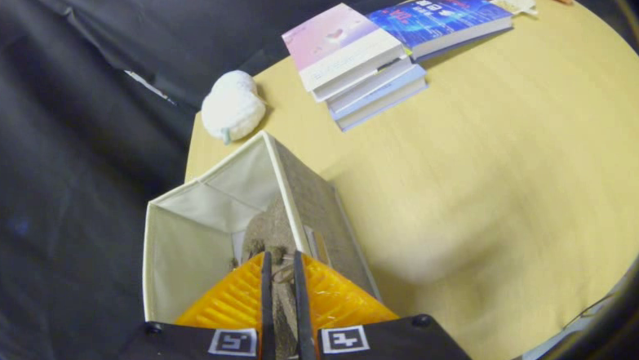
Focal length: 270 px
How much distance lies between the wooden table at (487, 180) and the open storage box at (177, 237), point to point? Roughly 40.4 cm in a straight line.
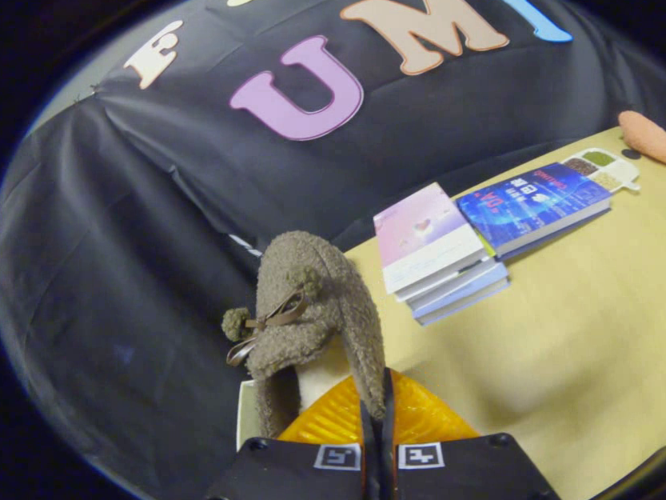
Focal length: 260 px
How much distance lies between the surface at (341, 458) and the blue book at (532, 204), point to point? Roughly 47.8 cm in a straight line.
